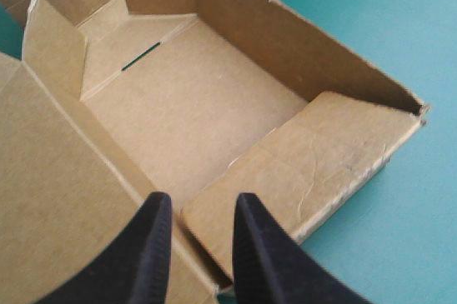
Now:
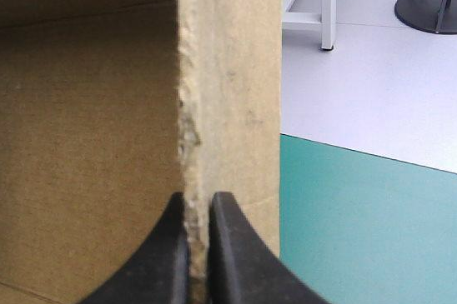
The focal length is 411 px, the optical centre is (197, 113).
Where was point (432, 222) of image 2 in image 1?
[448, 56]
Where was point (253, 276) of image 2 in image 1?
on the gripper
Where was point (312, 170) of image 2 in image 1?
out of view
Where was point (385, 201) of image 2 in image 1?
[399, 32]
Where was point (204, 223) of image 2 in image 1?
moved
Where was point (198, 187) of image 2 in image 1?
moved
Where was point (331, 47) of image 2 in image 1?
out of view
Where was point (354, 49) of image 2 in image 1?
out of view
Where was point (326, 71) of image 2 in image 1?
out of view
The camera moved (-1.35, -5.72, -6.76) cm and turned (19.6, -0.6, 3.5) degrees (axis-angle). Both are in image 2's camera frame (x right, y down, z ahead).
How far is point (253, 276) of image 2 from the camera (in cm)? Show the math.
In image 1: it moves with the camera, so can't triangulate
Estimated depth ≈ 7.7 cm
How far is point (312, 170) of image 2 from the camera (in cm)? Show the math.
In image 1: out of view, so can't triangulate
Estimated depth ≈ 60.2 cm
